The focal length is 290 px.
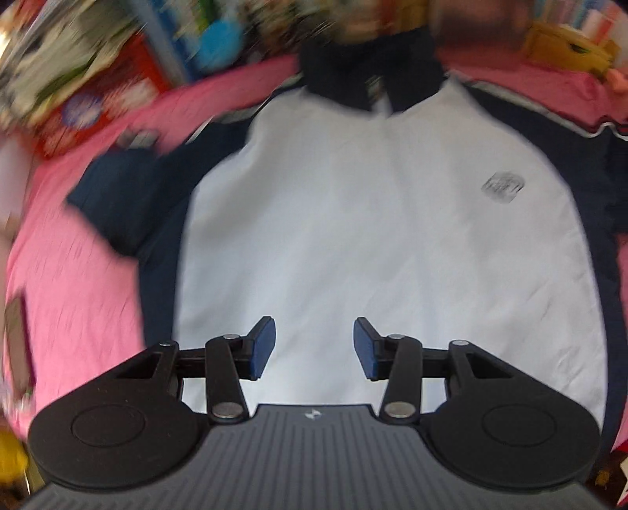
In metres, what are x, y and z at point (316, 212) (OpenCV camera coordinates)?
(0.000, -0.037, 0.250)

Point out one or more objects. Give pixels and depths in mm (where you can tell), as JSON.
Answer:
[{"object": "pink bedspread", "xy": [75, 275], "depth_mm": 284}, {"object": "phone", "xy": [16, 345]}, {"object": "white jacket", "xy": [373, 220], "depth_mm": 240}]

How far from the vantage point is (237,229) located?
0.836 feet

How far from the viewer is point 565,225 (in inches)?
8.15

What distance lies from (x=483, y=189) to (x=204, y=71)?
16.26 inches

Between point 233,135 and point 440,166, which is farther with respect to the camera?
point 233,135

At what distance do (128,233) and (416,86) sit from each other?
0.35 metres

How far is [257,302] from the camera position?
0.747 feet

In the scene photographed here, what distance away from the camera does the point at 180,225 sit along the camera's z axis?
259 mm

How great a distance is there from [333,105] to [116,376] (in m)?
0.31

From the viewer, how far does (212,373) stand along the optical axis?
75mm

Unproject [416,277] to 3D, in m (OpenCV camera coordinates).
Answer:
(0.078, 0.017, 0.219)

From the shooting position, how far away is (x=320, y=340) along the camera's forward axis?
211 millimetres

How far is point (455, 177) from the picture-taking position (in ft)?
0.79

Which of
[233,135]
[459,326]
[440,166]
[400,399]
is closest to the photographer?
[400,399]

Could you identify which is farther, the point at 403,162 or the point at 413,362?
the point at 403,162

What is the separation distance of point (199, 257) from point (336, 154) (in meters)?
0.16

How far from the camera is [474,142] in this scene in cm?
24.8
